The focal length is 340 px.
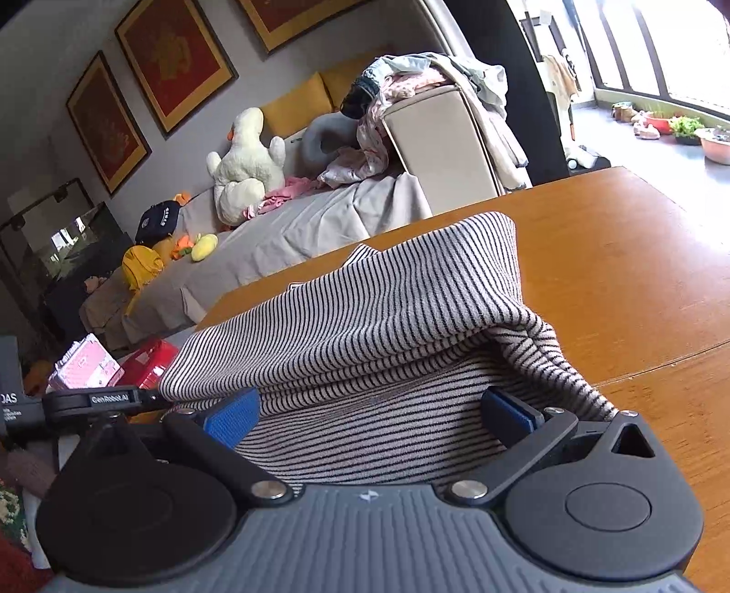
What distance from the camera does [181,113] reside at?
1653 mm

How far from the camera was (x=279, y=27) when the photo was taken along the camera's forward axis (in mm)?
1272

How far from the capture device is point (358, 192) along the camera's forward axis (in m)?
0.992

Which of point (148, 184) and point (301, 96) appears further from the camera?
point (148, 184)

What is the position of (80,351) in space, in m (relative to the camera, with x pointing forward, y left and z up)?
(0.744, 0.873, -0.120)

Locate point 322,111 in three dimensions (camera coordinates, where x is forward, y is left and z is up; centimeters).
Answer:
(146.5, 23.4, 98.4)

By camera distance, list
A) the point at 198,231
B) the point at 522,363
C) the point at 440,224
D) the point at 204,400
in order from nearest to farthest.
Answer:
the point at 522,363 < the point at 204,400 < the point at 440,224 < the point at 198,231

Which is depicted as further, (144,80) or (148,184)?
(148,184)

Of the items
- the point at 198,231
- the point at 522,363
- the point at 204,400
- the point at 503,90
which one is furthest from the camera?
the point at 198,231

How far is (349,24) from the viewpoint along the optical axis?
124.1 centimetres

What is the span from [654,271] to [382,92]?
89.0 centimetres

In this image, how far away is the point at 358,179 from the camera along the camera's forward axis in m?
1.042

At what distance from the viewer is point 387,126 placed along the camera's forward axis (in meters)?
0.835

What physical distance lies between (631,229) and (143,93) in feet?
8.645

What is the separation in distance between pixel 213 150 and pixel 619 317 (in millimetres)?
2204

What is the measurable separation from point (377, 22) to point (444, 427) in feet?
5.951

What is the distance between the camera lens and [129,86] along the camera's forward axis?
154.1cm

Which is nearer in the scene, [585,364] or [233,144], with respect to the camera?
[585,364]

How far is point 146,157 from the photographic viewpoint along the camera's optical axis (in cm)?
188.0

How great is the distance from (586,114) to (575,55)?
891 millimetres

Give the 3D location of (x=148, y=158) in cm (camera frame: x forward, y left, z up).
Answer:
(188.2, 158.1, 109.0)

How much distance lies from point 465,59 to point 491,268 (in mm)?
1104

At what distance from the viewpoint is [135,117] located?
1.694 meters
